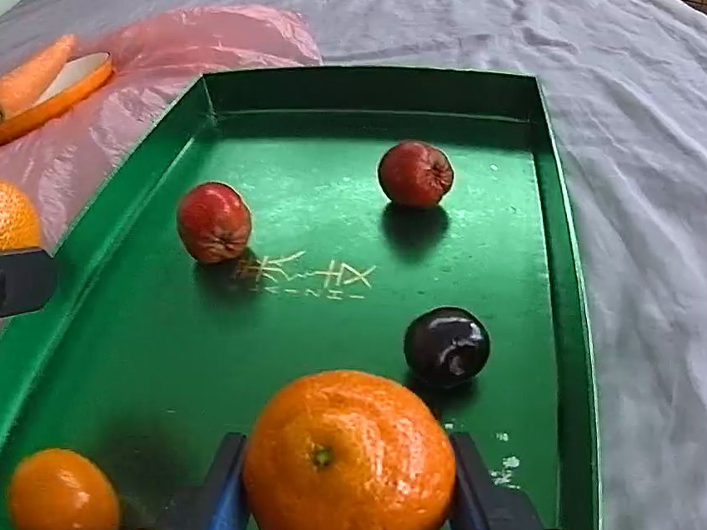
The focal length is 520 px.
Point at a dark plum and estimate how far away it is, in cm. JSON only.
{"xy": [446, 347], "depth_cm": 16.5}
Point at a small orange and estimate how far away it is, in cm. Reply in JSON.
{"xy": [64, 506], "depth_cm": 12.9}
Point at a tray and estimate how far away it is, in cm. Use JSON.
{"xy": [129, 287], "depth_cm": 22.6}
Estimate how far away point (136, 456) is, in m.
0.170
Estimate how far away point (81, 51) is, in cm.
49.5
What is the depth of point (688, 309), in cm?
17.5
